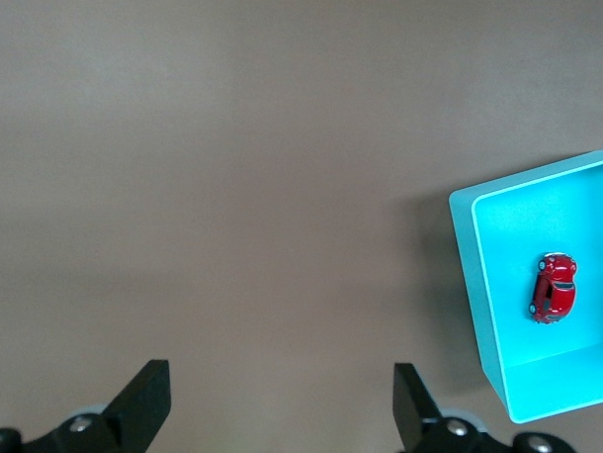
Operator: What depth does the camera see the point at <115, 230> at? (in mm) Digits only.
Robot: 546
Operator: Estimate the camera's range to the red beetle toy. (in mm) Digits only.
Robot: 529
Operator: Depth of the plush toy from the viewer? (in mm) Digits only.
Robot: not found
